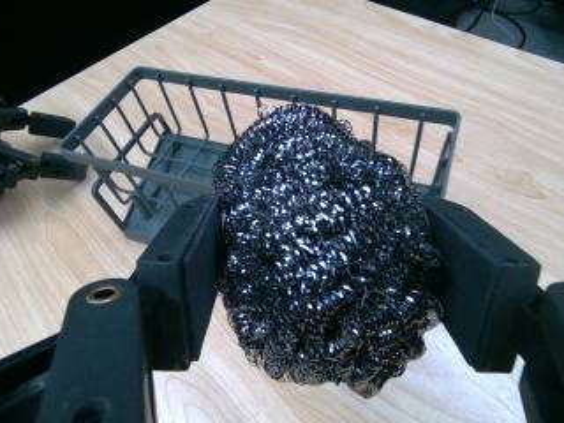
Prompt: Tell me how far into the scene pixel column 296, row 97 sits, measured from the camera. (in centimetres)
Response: The depth is 24.6cm.

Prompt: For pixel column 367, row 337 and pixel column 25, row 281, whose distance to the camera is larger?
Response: That's pixel column 25, row 281.

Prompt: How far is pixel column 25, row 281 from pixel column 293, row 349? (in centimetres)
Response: I get 31.2cm.

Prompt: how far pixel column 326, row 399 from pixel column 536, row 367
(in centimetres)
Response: They're about 18.2cm apart.

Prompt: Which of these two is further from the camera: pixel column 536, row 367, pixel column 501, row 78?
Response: Pixel column 501, row 78 is more distant.

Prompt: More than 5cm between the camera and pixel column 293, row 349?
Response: yes

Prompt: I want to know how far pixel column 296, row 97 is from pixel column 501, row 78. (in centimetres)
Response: approx 25.5cm

